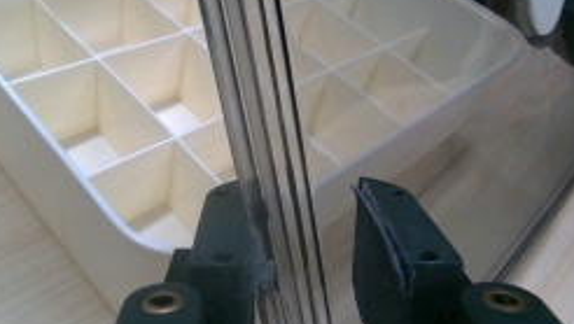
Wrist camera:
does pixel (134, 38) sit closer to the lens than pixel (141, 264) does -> No
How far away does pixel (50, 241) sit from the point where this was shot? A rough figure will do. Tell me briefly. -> Roughly 23 cm.
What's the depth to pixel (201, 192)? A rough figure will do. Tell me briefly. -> Roughly 23 cm.
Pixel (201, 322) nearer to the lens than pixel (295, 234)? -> Yes
